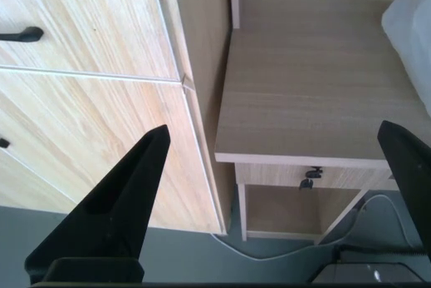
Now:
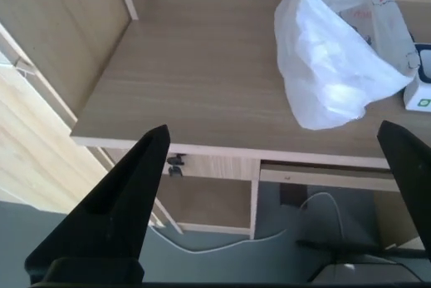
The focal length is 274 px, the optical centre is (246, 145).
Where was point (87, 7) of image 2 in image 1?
[215, 18]
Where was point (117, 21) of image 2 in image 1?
[222, 31]
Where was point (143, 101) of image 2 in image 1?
[277, 114]
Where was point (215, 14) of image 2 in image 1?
[313, 21]
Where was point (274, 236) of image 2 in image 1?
[338, 241]
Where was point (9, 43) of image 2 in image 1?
[182, 61]
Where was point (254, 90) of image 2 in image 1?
[383, 99]
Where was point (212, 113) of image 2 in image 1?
[351, 125]
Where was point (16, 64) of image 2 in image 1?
[183, 81]
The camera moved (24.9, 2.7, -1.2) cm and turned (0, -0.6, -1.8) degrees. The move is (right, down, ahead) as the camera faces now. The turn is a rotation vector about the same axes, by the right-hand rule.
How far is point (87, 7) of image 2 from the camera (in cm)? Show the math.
Same point in image 1: (215, 18)
Lens distortion: small
With the camera's turn undone = (215, 18) rotated by (0, 0.6, 1.8) degrees = (222, 17)
Parallax in x = 222 - 87 = 135 px
Pixels from centre = 222 - 246 = -24 px
Depth = (focal length · move right - pixels from centre · move ahead) / parallax = (274 · 24.9 - (-24) · (-1.2)) / 135 = (6822.6 - 28.8) / 135 = 6793.8 / 135 = 50.3 cm
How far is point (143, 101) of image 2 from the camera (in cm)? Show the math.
Same point in image 1: (277, 114)
Lens distortion: small
With the camera's turn undone = (277, 114) rotated by (0, 0.6, 1.8) degrees = (281, 115)
Parallax in x = 281 - 143 = 138 px
Pixels from centre = 281 - 246 = 35 px
Depth = (focal length · move right - pixels from centre · move ahead) / parallax = (274 · 24.9 - 35 · (-1.2)) / 138 = (6822.6 - (-42)) / 138 = 6864.6 / 138 = 49.7 cm
